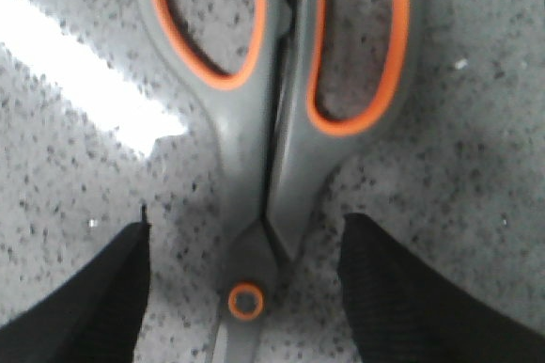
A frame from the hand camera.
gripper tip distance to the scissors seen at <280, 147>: 3.0 cm
